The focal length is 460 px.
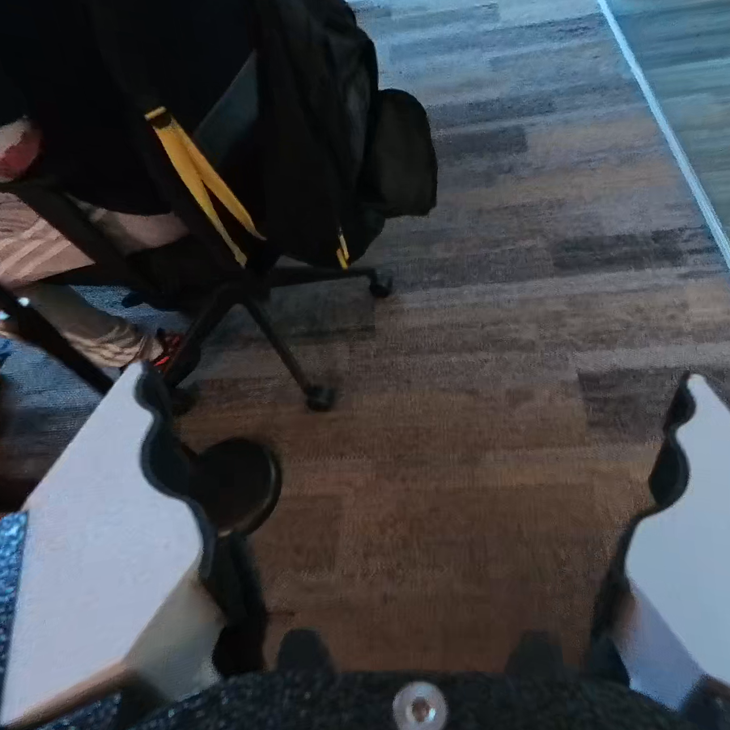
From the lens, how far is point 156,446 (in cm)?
9.7

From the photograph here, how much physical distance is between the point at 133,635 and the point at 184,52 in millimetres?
748

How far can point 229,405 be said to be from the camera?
4.065ft

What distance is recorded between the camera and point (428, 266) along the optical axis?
1.368 metres

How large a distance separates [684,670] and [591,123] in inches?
75.72

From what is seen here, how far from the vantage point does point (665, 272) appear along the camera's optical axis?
3.828 ft

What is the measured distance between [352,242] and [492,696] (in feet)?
2.953

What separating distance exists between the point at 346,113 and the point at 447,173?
3.123ft

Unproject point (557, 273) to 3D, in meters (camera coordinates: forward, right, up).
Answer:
(1.245, 0.544, 0.253)

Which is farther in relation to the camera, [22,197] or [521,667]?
[22,197]

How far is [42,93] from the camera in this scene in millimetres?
615

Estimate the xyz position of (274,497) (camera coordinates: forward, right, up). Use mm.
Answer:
(1042, -198, -304)

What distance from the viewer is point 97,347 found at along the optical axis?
43.24 inches

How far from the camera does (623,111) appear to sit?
1.587 meters

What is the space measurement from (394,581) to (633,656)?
92.4 centimetres

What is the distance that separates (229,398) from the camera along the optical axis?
1.250 m

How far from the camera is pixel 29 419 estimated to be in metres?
1.364

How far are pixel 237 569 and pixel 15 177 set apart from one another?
71.6 cm

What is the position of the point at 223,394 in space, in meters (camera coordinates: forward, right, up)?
(1.262, -0.367, -0.085)

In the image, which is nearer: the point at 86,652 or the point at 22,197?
the point at 86,652
